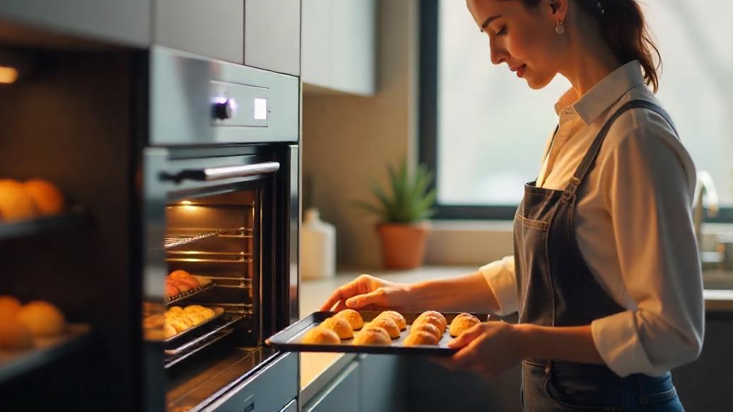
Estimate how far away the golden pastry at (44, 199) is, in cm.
107.7
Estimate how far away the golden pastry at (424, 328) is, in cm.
147.4
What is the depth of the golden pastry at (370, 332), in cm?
141.5
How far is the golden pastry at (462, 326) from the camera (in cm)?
153.2
